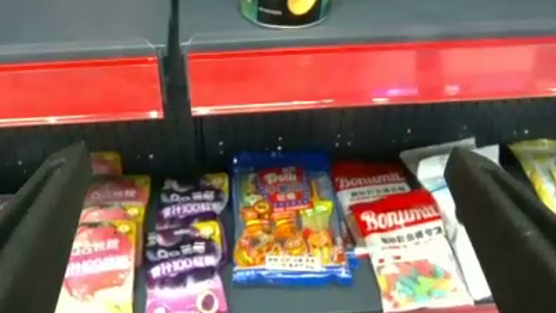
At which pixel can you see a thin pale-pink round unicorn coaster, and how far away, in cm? I can't find the thin pale-pink round unicorn coaster in this picture.
Tell which is farther away: the sweet bags at column 271, row 223 or the spot at pixel column 106, row 306. Use a full sentence. The farther one is the sweet bags at column 271, row 223.
Could you check which is nearer to the camera, the spot at pixel column 282, row 142 or the spot at pixel column 79, row 76? Tell me briefly. The spot at pixel column 79, row 76.
